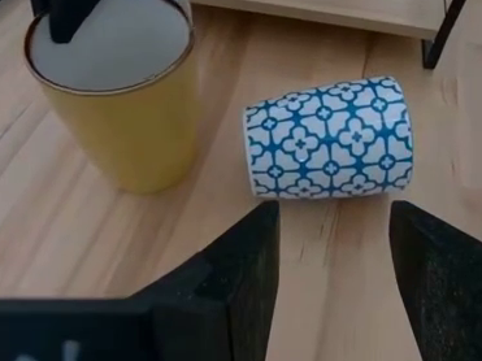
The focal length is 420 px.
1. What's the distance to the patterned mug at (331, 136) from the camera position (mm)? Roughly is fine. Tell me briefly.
About 265 millimeters from the camera.
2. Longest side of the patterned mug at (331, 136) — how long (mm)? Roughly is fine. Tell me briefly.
Roughly 107 millimeters at its longest.
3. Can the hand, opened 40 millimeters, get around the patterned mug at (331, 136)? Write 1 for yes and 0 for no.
0
